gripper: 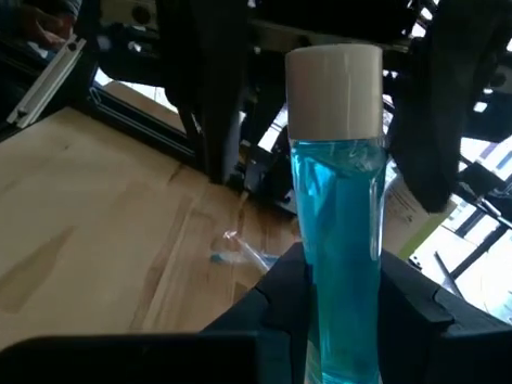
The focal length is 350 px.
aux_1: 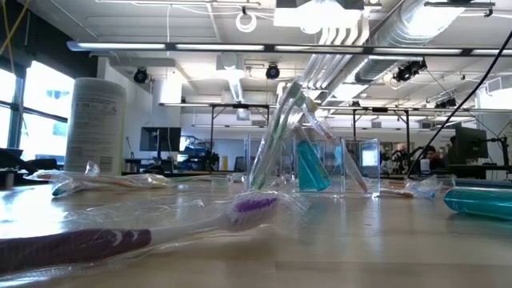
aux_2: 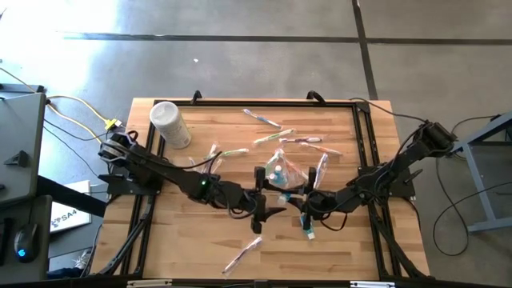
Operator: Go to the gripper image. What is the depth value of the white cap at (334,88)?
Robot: approximately 8.0 cm
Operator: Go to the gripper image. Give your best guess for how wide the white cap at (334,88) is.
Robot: approximately 2.3 cm
